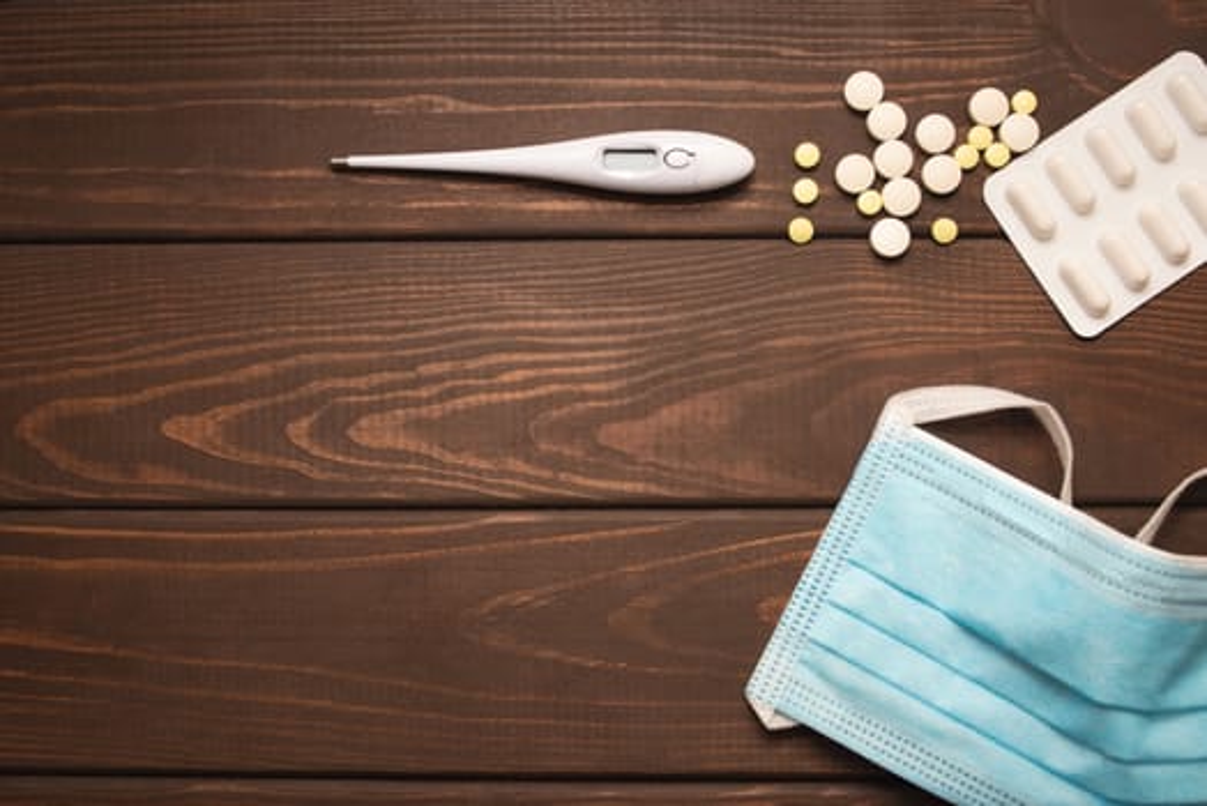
What is the true length of the digital thermometer at (595, 160), not its size in pixels? A rough figure will do. Don't use digits. five inches
Give an estimate of the overall length of the blister pack at (1113, 196). A rough figure will do. Don't use digits. three inches
How far should the jaws open to grab the blister pack at (1113, 196)? A rough figure will do. Don't use digits. two inches
How far away from the viewer does the digital thermometer at (595, 160) sit? A rough figure will do. Don't use digits. twenty-five inches
